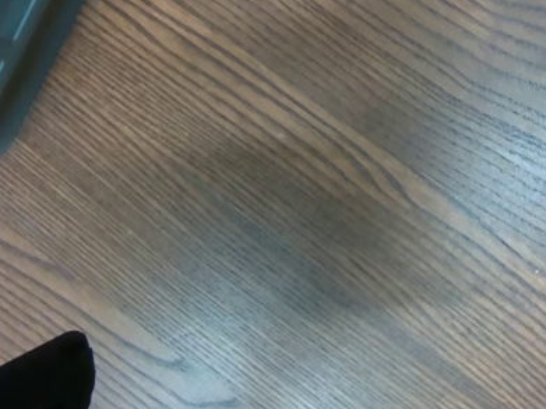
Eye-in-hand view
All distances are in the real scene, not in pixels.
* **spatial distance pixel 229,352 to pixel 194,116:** 0.132 metres
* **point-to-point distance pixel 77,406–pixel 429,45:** 0.202 metres
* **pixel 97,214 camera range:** 0.267 metres
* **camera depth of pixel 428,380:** 0.237 metres
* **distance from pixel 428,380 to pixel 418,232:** 0.082 metres
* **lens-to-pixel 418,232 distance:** 0.227 metres
